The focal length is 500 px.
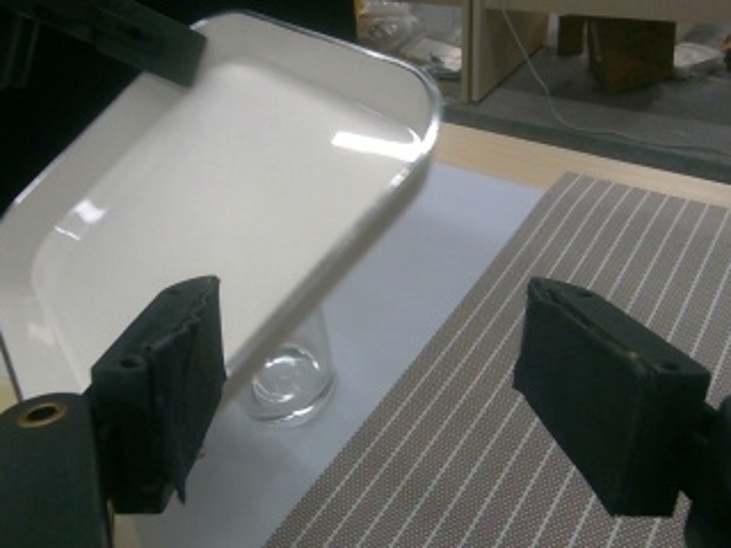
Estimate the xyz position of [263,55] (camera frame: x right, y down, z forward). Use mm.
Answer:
(-44, -93, 209)

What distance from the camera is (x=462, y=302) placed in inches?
13.19

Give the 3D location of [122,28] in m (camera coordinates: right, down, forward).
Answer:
(-0.097, -0.098, 0.189)

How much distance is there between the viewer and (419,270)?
14.22 inches

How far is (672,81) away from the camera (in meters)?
1.74

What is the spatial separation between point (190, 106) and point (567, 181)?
12.21 inches

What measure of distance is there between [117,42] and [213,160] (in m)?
0.06

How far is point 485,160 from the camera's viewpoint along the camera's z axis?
47.2 cm

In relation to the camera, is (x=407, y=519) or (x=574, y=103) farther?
(x=574, y=103)

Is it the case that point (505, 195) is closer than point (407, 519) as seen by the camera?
No

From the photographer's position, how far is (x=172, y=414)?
70 millimetres

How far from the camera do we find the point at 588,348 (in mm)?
80

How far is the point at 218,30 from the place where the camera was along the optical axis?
0.21 m

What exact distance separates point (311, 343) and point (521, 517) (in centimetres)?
13.7

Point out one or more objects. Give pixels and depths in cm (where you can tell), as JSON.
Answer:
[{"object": "tray", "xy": [220, 206], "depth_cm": 20.0}, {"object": "glass", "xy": [288, 382]}]

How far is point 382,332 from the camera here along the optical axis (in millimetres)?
326

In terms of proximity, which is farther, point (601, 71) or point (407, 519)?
point (601, 71)

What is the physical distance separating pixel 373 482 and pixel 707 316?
0.22 meters
